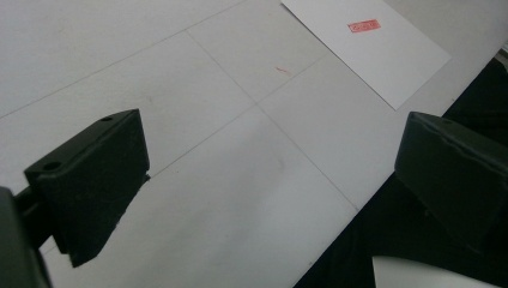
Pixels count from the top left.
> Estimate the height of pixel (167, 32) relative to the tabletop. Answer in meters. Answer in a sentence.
It's 0.000m up.
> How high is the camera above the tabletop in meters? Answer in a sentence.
It's 0.170m up.
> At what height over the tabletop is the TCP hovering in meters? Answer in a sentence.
I'd estimate 0.075m.
